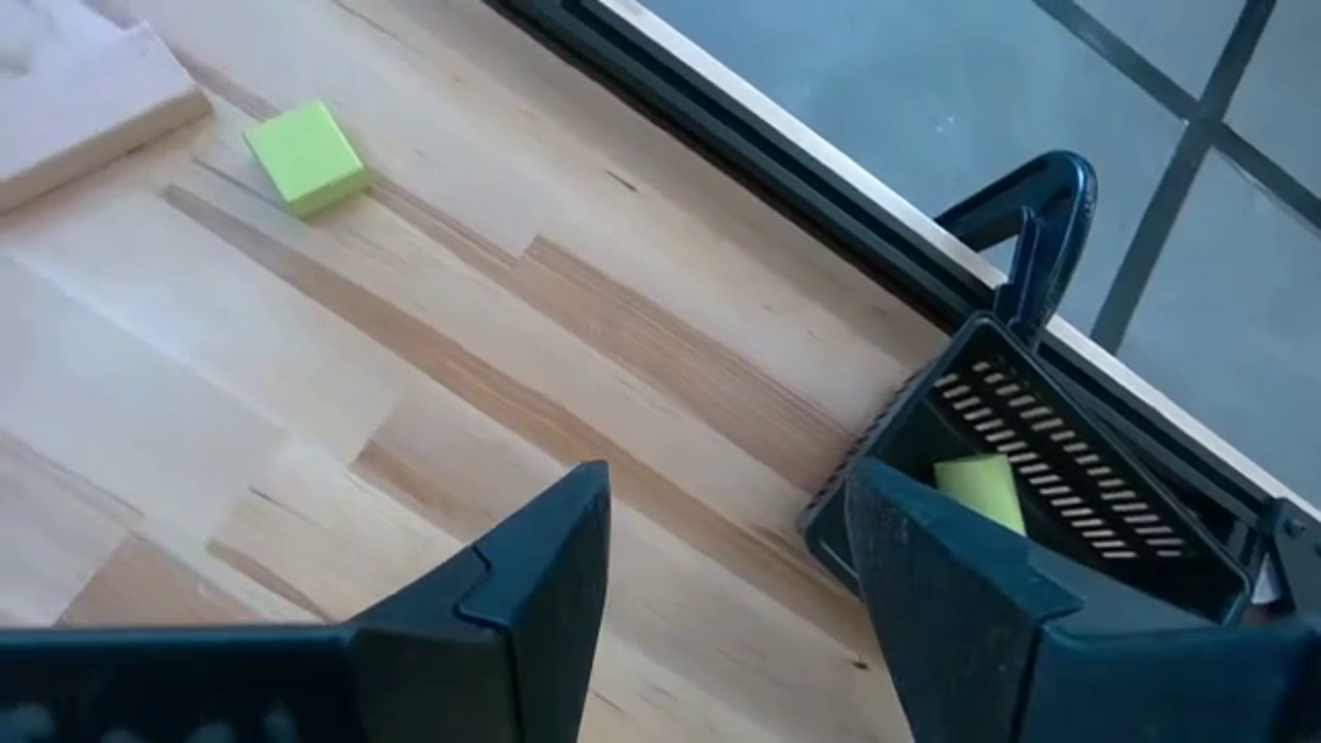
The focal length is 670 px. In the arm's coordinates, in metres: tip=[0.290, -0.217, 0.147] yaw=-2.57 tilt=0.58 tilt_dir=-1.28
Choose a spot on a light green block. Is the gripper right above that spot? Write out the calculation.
Light green block: at (304, 153)
Spot straight below the gripper: (625, 498)
Error right in the image: about -0.122 m
Error up in the image: about 0.120 m
Image right, in the arm's axes = (cos(yaw), sin(yaw)) = (cos(-2.57), sin(-2.57)) = (-0.841, -0.541)
Image up, in the arm's axes = (-sin(yaw), cos(yaw)) = (0.541, -0.841)
Move = error right * image right + error up * image up = -0.122 * (-0.841, -0.541) + 0.120 * (0.541, -0.841) = (0.168, -0.035) m
Goal = tip + move = (0.290, -0.217) + (0.168, -0.035) = (0.458, -0.252) m
Distance to move = sqrt(0.168^2 + (-0.035)^2) = 0.172 m
Lined up (within 0.02 m)? 0.172 >= 0.02, so no
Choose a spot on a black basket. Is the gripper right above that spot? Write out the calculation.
Black basket: at (983, 403)
Spot straight below the gripper: (625, 498)
Error right in the image: about 0.144 m
Error up in the image: about 0.038 m
Image right, in the arm's axes = (cos(yaw), sin(yaw)) = (cos(-2.57), sin(-2.57)) = (-0.841, -0.541)
Image up, in the arm's axes = (-sin(yaw), cos(yaw)) = (0.541, -0.841)
Move = error right * image right + error up * image up = 0.144 * (-0.841, -0.541) + 0.038 * (0.541, -0.841) = (-0.101, -0.110) m
Goal = tip + move = (0.290, -0.217) + (-0.101, -0.110) = (0.189, -0.327) m
Distance to move = sqrt((-0.101)^2 + (-0.110)^2) = 0.149 m
Lined up (within 0.02 m)? 0.149 >= 0.02, so no
